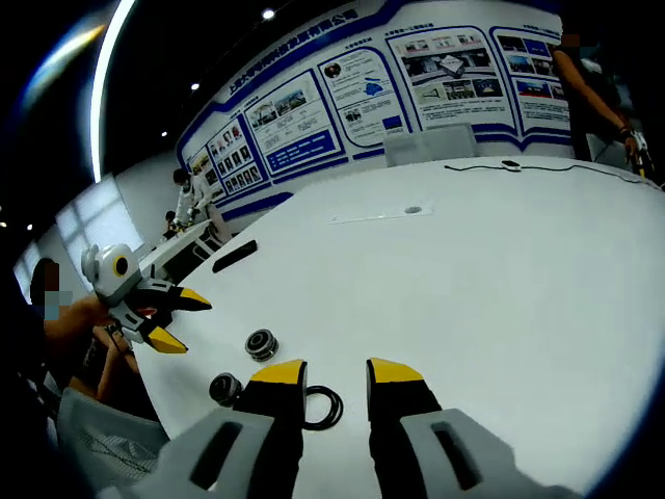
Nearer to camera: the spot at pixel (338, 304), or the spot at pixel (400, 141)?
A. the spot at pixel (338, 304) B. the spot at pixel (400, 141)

A. the spot at pixel (338, 304)

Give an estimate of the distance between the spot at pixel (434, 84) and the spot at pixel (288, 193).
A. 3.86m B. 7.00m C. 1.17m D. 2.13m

D. 2.13m

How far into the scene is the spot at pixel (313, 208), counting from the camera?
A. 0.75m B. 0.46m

A. 0.75m

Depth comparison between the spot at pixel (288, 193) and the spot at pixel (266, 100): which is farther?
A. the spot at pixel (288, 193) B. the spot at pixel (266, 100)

A. the spot at pixel (288, 193)

